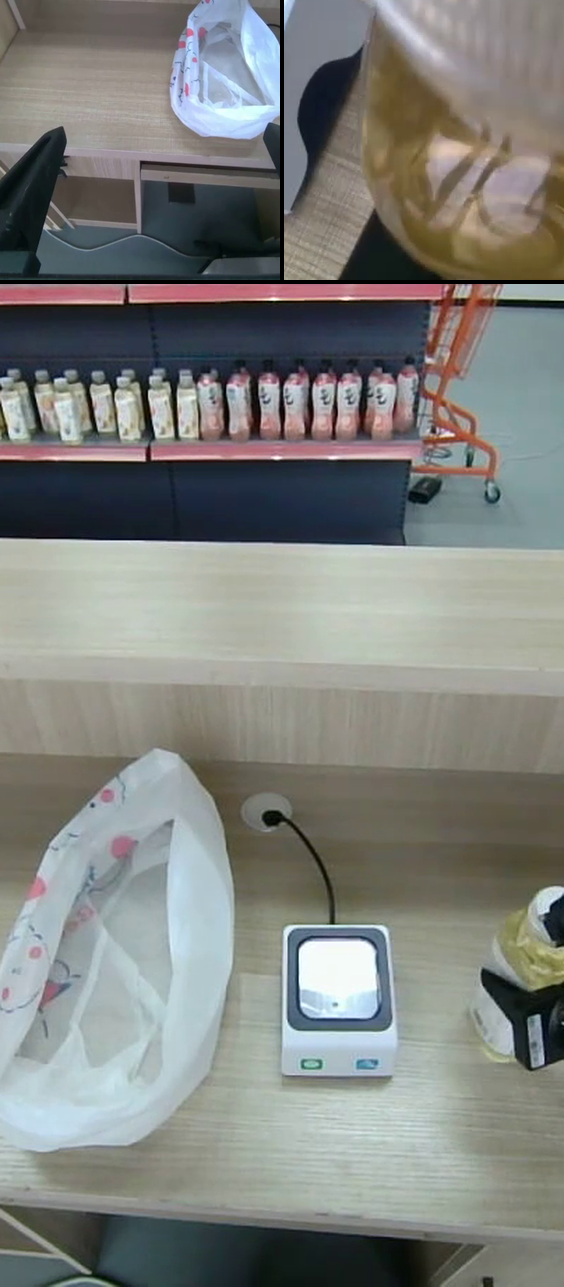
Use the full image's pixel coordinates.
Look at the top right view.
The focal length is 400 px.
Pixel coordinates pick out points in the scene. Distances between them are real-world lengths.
Query: For the log: distance between the point at (348, 68) and the point at (301, 278)? Use a full sentence.
Result: A straight line from the point at (348, 68) to the point at (301, 278) would be 97mm long.
Query: How distant is the point at (333, 89) from the point at (313, 30)? Use a full sentence.
Result: The actual distance between the point at (313, 30) and the point at (333, 89) is close to 32mm.
Query: Could you estimate how far the point at (348, 68) is from the camera? Use a full sentence.
Result: Looking through the camera, the point at (348, 68) is about 200mm away.
Query: How much distance separates the camera from the point at (342, 13)? Use a full sentence.
Result: The camera's distance to the point at (342, 13) comes out to 185mm.
Query: Camera distance of the point at (301, 278)? Use a full sentence.
Result: The depth at the point at (301, 278) is 187mm.
Query: What depth does the camera see the point at (333, 89) at? Use a full sentence.
Result: The range from the camera to the point at (333, 89) is 196mm.
Query: How far is the point at (342, 13) from the point at (331, 261)? Use a full sentence.
Result: The 3D distance between the point at (342, 13) and the point at (331, 261) comes to 110mm.
